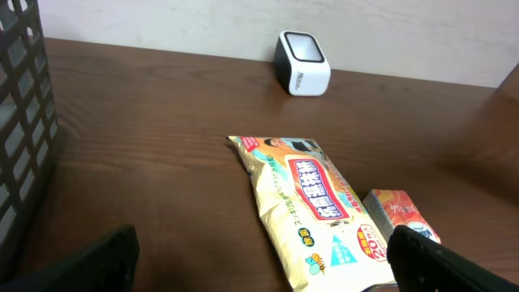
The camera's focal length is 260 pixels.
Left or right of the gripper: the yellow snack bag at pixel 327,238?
right
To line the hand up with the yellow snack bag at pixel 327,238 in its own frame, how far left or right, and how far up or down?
right by 0.061m, down by 0.110m
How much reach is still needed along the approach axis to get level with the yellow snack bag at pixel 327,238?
0.109m
